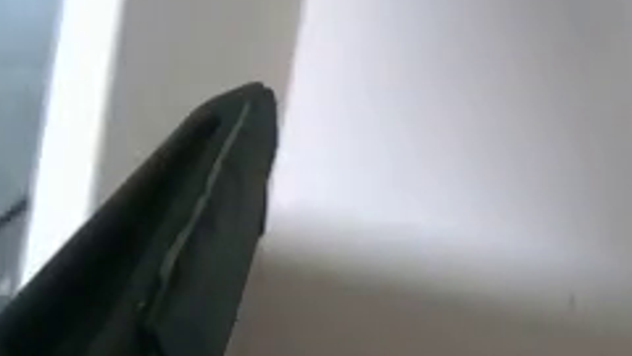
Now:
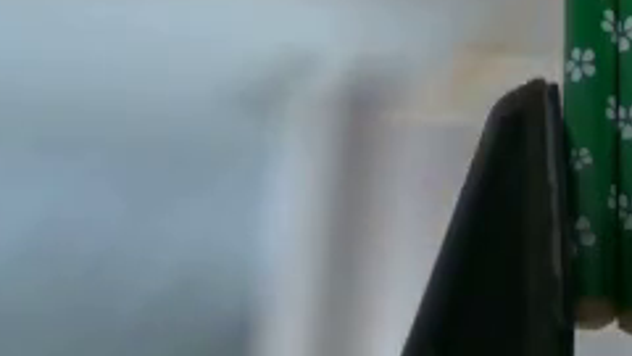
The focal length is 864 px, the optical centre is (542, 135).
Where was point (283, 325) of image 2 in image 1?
out of view
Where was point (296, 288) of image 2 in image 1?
out of view
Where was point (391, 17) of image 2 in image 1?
out of view
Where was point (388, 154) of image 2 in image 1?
out of view
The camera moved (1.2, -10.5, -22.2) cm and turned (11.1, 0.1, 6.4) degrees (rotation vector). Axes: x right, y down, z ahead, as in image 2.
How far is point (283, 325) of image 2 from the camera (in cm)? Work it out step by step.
In image 1: out of view, so can't triangulate
Estimated depth ≈ 45.5 cm
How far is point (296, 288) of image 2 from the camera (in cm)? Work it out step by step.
In image 1: out of view, so can't triangulate
Estimated depth ≈ 45.9 cm
